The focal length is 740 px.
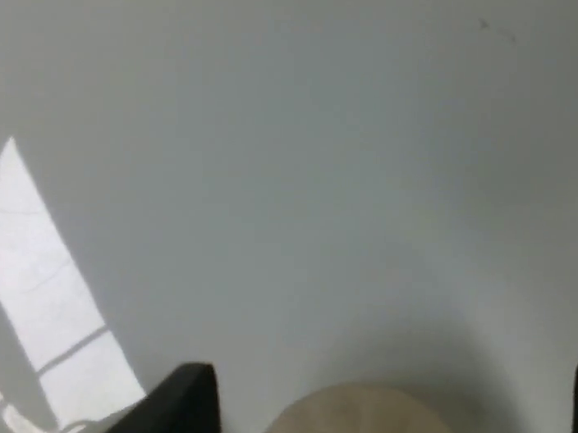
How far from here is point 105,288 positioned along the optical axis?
21.3 cm

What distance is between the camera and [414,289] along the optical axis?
0.19 metres

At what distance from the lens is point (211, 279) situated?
20.5 cm

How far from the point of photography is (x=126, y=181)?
21.3 centimetres

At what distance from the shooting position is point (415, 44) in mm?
189

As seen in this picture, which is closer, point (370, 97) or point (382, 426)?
point (382, 426)

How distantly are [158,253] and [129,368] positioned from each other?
0.03 metres

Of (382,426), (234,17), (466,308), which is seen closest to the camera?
(382,426)

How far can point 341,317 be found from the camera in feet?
0.64

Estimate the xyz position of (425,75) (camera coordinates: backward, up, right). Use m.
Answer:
(-0.188, 0.036, 0.035)

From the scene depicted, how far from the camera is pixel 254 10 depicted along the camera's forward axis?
0.20 metres

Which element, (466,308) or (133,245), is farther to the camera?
(133,245)

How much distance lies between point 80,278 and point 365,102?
9.4cm

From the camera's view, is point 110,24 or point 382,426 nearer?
point 382,426

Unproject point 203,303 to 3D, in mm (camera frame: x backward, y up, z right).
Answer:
(-205, -24, -23)

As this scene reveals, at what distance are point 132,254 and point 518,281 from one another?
4.12 inches

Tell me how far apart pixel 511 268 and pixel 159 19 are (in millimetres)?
117

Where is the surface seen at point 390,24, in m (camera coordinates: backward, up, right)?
(-0.191, 0.050, 0.026)

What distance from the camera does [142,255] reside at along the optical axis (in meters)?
0.21

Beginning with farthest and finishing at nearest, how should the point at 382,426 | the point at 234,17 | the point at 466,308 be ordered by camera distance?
the point at 234,17, the point at 466,308, the point at 382,426

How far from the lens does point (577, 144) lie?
0.18 meters

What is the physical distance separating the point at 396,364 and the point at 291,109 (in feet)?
0.24
